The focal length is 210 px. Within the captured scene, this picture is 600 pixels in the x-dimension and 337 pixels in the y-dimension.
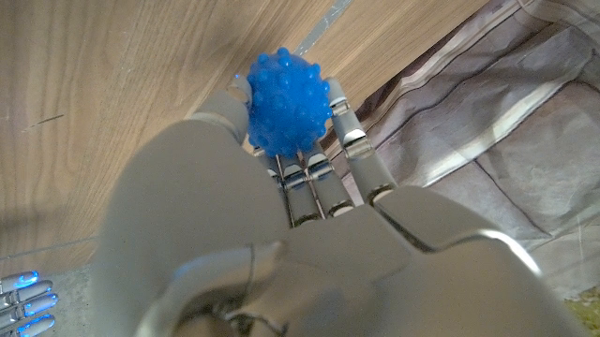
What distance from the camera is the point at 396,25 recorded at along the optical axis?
300 mm

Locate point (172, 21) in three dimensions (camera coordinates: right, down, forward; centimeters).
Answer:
(-10.0, -11.4, 17.1)

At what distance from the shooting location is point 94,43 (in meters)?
0.160

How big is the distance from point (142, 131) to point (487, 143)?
0.540 m

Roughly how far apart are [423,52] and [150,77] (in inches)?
18.04

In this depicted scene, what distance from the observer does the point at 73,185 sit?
0.287 m

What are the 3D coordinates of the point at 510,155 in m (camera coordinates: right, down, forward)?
(0.361, -0.027, 0.352)

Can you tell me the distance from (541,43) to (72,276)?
111.0 centimetres

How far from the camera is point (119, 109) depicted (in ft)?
0.713

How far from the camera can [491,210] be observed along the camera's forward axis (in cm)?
35.2

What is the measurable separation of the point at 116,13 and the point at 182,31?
0.043m

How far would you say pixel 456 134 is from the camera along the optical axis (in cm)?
39.5

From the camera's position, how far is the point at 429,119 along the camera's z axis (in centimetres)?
41.0

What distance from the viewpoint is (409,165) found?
41.3cm

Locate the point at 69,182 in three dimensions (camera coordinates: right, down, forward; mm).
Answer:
(-299, 11, 279)

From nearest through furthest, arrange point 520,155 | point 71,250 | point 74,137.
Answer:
1. point 74,137
2. point 520,155
3. point 71,250

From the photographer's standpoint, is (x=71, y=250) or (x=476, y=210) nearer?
(x=476, y=210)

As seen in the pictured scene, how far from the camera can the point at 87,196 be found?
32.2cm

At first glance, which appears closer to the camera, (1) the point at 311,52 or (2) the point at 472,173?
(1) the point at 311,52

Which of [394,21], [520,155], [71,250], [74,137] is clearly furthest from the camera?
[71,250]

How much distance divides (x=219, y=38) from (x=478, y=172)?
448mm

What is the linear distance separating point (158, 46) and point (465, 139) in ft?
1.591
